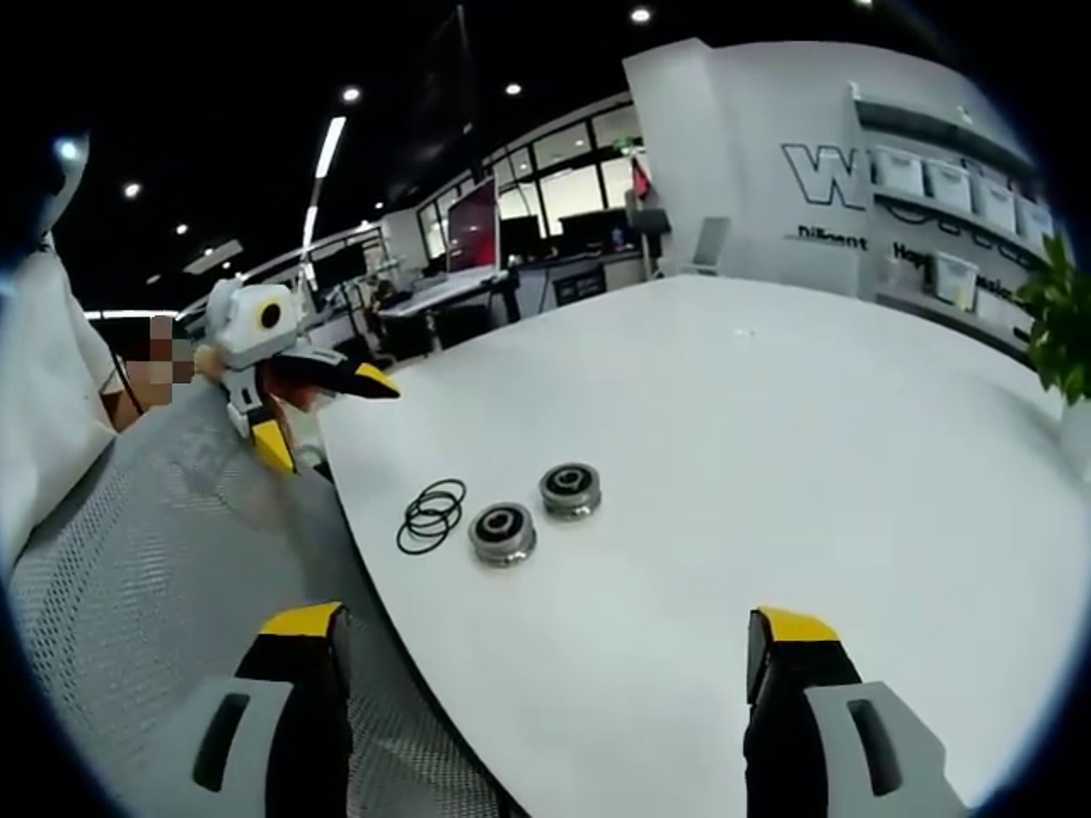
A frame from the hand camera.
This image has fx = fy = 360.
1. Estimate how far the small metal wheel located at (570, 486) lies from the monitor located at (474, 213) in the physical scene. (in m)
~0.791 m.
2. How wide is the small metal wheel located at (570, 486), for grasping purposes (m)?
~0.040 m.
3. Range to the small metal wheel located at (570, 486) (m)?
~0.237 m.
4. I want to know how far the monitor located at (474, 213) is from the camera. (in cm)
~74.4 cm.
